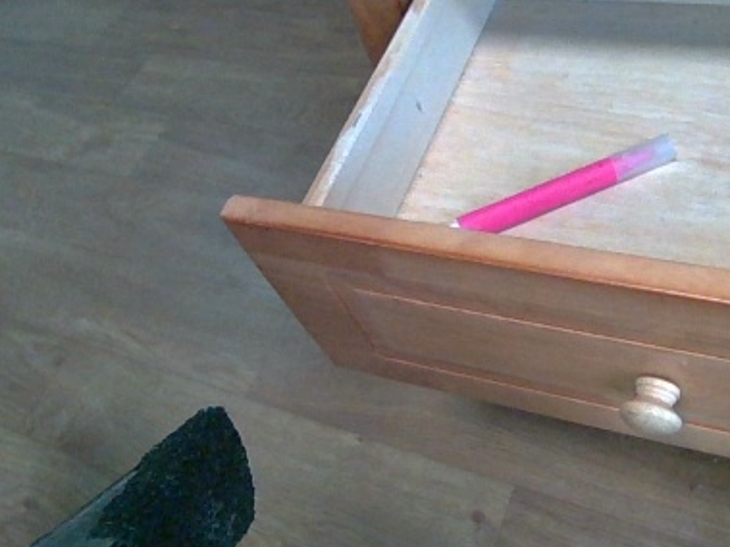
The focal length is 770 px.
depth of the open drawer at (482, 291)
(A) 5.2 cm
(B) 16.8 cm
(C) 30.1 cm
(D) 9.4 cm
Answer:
C
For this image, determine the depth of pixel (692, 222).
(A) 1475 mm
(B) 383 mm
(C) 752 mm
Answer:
B
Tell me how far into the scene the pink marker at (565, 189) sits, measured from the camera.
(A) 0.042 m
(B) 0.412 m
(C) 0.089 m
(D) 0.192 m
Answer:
B
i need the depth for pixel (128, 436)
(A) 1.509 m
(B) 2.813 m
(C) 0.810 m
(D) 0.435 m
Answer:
C
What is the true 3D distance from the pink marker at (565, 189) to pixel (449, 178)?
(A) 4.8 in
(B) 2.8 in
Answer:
B
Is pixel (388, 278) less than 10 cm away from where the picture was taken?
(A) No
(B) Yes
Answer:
A
